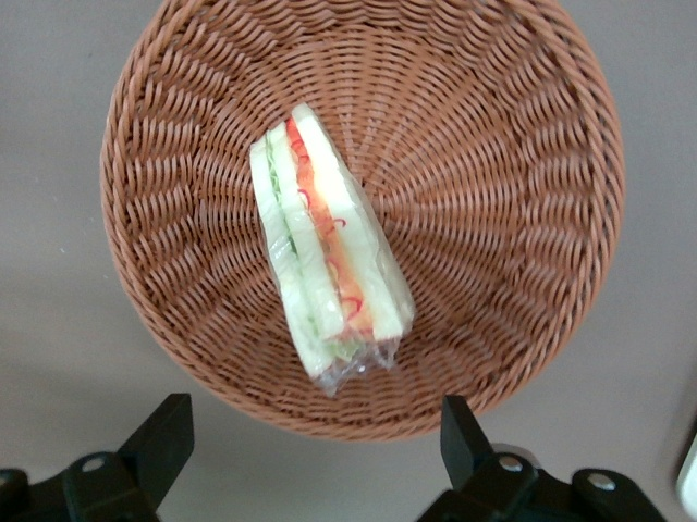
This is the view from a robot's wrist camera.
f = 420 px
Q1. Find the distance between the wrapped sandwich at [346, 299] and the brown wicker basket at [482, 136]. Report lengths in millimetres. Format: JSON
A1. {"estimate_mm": 147}

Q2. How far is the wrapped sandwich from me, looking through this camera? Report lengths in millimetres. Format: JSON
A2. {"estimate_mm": 185}

